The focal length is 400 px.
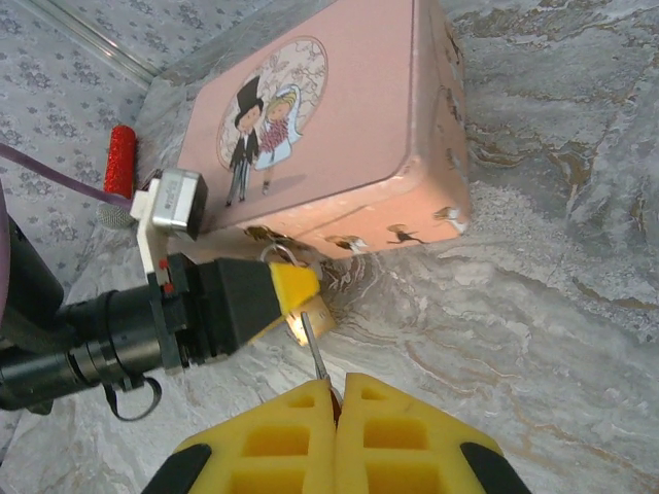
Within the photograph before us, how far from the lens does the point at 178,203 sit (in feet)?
0.86

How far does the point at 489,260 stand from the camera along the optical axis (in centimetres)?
24.7

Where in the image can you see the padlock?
(316, 321)

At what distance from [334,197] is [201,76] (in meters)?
0.53

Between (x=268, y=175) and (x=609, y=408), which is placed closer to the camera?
(x=609, y=408)

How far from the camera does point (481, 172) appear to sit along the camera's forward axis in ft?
0.90

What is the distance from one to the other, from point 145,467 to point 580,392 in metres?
0.38

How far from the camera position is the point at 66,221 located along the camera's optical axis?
70.4 cm

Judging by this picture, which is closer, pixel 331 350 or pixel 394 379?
pixel 394 379

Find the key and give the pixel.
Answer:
(318,360)

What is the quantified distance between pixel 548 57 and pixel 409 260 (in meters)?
0.17

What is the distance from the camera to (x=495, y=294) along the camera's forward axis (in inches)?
9.36

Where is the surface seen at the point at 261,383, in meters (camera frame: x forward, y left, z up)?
(0.326, 0.057, -0.110)

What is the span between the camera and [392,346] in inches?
10.51

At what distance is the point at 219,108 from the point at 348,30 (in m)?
0.14

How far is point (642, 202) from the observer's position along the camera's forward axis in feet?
0.68

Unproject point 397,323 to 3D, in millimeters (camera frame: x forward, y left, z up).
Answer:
(270, -45, -51)

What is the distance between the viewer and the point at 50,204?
68.6 centimetres

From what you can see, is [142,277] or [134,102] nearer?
[142,277]

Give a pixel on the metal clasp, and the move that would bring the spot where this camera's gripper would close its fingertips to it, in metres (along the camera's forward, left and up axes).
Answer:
(268, 235), offset (0.189, 0.045, 0.044)
